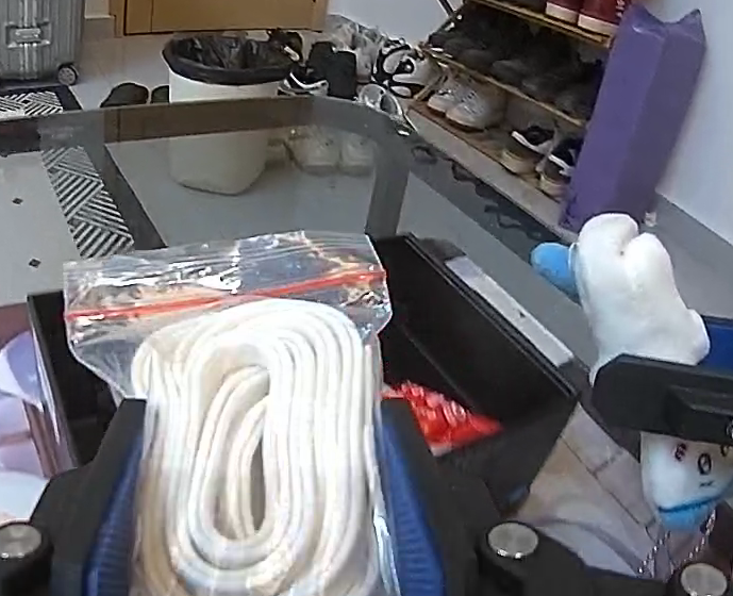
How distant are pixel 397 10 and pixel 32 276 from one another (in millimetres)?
1792

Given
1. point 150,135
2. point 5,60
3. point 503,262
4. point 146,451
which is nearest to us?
point 146,451

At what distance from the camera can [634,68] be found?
4.343ft

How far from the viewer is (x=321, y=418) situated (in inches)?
4.52

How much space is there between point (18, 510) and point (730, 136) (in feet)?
5.436

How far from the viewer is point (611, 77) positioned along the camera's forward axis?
1.370 meters

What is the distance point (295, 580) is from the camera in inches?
3.75

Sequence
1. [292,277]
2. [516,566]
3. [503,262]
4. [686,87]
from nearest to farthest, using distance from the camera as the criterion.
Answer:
[516,566] < [292,277] < [503,262] < [686,87]

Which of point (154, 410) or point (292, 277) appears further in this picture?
point (292, 277)

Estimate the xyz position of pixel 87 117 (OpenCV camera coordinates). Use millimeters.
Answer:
(-252, -164, 542)

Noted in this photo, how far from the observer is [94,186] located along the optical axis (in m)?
1.283

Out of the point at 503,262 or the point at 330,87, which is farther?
the point at 330,87

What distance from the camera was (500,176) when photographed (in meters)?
1.723

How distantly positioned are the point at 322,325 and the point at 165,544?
0.054 metres

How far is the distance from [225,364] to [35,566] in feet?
0.190

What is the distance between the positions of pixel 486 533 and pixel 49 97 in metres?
1.889

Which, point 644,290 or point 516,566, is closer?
point 516,566

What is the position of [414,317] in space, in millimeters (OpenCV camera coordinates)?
(23, 9, 307)

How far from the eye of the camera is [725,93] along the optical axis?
1.392 meters

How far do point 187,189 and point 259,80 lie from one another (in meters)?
0.300

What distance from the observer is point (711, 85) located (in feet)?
4.642

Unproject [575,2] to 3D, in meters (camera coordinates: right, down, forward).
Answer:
(0.531, -0.700, 1.426)

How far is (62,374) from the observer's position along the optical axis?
0.197 m
